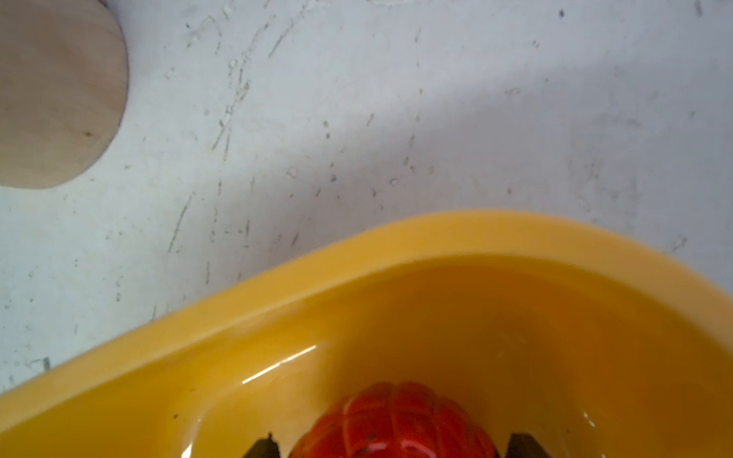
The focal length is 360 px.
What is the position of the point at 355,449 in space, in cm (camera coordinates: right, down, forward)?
(-0.2, 4.3, 7.3)

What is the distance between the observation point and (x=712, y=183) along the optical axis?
0.10 metres

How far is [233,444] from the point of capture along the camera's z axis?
11.9 cm

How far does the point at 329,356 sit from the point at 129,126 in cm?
10.7

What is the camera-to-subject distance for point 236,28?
0.437 feet

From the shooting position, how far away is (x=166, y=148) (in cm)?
13.6

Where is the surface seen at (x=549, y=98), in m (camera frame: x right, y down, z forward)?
(0.057, -0.037, 0.110)

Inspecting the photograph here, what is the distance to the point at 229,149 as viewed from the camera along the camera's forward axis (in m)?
0.13

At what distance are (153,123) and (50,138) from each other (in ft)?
0.10

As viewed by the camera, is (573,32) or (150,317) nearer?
(573,32)

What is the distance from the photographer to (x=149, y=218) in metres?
0.14

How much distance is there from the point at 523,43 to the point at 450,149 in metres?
0.04

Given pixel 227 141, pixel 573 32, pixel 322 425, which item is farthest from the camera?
pixel 227 141

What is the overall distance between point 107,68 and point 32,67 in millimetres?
24

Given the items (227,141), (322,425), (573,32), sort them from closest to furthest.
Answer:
(322,425), (573,32), (227,141)

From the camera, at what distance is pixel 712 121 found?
10.0 cm

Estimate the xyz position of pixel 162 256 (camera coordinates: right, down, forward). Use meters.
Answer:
(-0.073, 0.010, 0.134)

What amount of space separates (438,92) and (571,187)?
5.0 cm

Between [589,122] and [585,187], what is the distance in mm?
19

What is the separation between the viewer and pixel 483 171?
0.370 feet

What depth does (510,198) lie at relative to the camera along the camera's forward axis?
11.1 cm

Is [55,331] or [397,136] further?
[55,331]

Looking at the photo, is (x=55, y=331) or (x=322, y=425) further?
(x=55, y=331)
